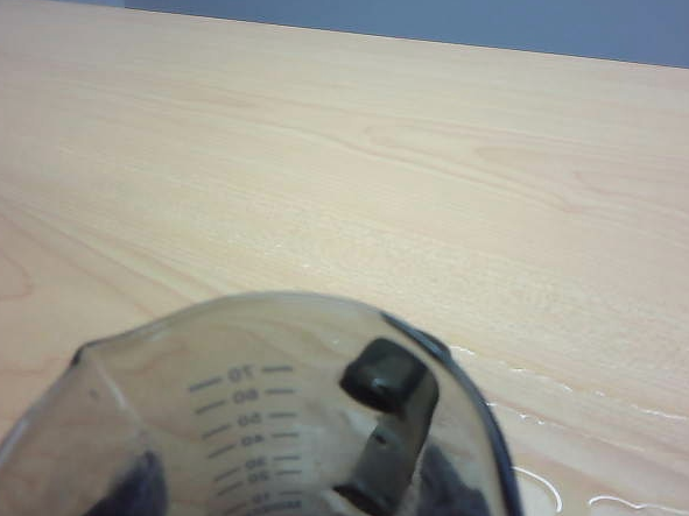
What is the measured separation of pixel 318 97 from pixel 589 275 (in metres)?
0.22

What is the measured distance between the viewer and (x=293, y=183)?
25.6cm

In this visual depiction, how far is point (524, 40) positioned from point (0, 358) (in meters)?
0.42

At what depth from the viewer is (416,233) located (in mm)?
218

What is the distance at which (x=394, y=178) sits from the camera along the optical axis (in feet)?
0.84

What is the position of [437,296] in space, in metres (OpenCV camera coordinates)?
(0.033, 0.013, 0.185)

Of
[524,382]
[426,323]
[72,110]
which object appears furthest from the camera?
[72,110]

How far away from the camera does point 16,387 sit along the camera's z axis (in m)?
0.16

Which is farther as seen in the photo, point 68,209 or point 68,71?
point 68,71

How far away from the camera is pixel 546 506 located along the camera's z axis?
0.12 metres

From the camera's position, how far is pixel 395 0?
46.5cm

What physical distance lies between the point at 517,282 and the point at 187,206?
0.15 metres

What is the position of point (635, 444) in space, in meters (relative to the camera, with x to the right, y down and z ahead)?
(0.074, 0.048, 0.136)

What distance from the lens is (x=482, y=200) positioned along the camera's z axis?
237mm

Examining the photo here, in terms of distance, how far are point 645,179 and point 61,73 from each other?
0.41m

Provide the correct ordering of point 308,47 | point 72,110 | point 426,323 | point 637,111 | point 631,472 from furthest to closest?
point 308,47
point 72,110
point 637,111
point 426,323
point 631,472

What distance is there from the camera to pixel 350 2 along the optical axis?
486mm

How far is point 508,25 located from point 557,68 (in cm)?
7.0

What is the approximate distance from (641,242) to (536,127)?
0.12 metres

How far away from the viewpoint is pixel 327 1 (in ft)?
1.63

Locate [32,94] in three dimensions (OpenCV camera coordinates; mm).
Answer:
(-219, -114, 373)

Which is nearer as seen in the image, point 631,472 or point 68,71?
point 631,472

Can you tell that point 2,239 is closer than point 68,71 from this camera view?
Yes
